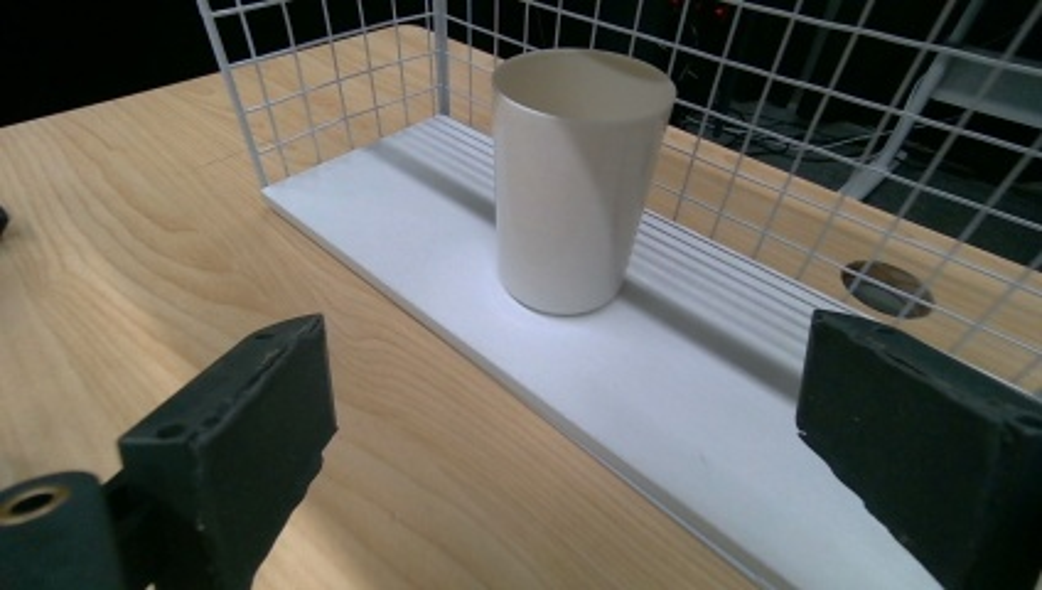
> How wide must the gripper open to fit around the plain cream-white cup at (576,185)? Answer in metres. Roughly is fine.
It measures about 0.06 metres.
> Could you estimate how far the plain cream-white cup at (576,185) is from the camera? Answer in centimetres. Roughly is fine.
20 centimetres, roughly.
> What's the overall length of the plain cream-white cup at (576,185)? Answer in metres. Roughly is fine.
0.12 metres.
